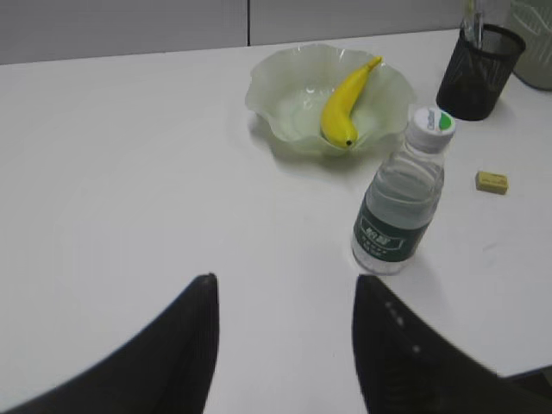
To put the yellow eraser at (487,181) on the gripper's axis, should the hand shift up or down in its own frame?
down
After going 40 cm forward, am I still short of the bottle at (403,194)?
no
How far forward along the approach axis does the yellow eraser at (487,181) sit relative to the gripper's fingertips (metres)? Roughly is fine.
0.37
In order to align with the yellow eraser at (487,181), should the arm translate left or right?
right
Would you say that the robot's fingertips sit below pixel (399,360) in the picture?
no
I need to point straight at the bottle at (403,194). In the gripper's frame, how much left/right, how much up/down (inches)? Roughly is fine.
right: 4, down: 2
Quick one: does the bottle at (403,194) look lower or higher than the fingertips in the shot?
higher
